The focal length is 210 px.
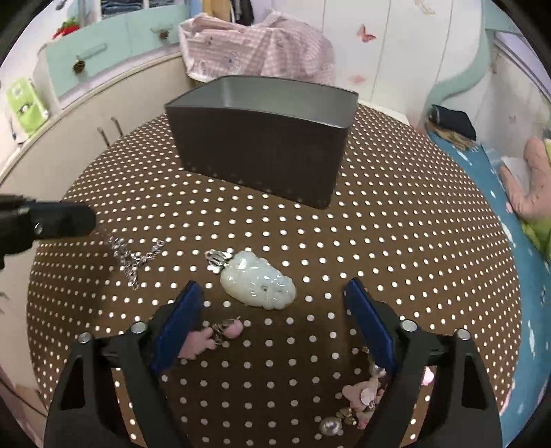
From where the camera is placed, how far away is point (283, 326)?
112 millimetres

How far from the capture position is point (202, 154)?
0.553 feet

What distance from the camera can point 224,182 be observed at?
18.2cm

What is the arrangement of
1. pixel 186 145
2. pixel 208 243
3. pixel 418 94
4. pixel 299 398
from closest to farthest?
pixel 299 398
pixel 208 243
pixel 186 145
pixel 418 94

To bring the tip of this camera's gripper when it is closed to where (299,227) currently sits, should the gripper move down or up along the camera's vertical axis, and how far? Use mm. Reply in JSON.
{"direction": "up", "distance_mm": 38}

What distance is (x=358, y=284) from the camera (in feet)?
0.341

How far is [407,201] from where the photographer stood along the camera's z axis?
0.170 meters

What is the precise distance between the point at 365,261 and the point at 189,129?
6.55 inches

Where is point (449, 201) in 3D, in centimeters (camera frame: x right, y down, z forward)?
(19.5, -3.1, 17.2)

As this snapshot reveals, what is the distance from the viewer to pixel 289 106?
0.123 metres

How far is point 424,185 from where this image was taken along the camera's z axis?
18.8 cm

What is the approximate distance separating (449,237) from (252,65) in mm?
837

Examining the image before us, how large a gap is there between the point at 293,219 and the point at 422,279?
0.357 ft

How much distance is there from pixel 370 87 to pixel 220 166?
4.931ft

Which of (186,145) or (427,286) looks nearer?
(427,286)

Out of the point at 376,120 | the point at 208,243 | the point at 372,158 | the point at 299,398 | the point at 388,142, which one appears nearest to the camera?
the point at 299,398

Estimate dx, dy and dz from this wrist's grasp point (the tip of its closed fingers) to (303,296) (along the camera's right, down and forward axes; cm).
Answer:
(1.8, 0.3, -0.7)

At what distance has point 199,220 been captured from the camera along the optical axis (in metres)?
0.157

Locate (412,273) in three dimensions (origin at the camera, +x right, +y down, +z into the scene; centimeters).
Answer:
(10.2, 3.2, 12.8)

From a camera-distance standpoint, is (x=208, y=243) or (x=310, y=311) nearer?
(x=310, y=311)

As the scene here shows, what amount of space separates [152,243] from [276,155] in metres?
0.112

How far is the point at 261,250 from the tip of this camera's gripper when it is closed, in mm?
27

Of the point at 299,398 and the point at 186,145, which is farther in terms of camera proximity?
the point at 186,145

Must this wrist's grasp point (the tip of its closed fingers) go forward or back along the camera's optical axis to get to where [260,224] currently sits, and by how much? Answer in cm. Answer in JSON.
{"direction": "forward", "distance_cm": 2.6}

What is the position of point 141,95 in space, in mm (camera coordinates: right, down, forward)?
(-530, -545, 618)

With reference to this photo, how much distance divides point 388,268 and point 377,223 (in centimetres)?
3.9

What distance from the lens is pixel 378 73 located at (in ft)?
3.286
